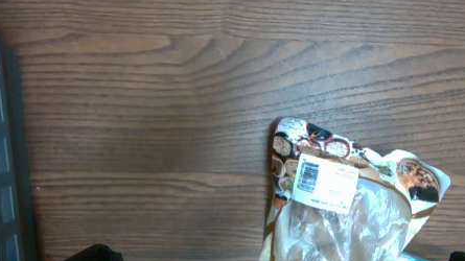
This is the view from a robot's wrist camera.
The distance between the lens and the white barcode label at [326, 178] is 10.6 inches.
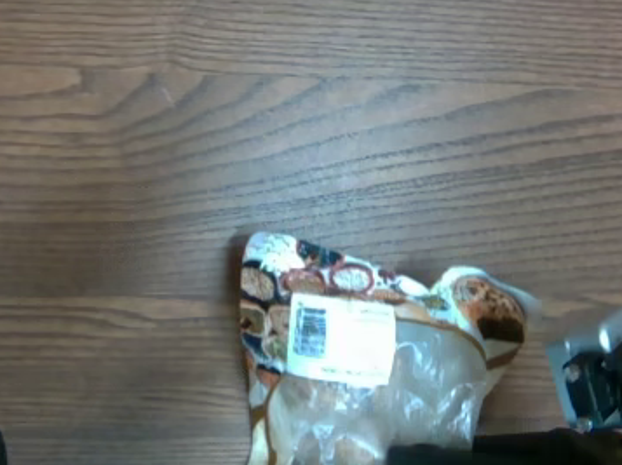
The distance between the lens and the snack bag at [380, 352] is 10.6 inches.
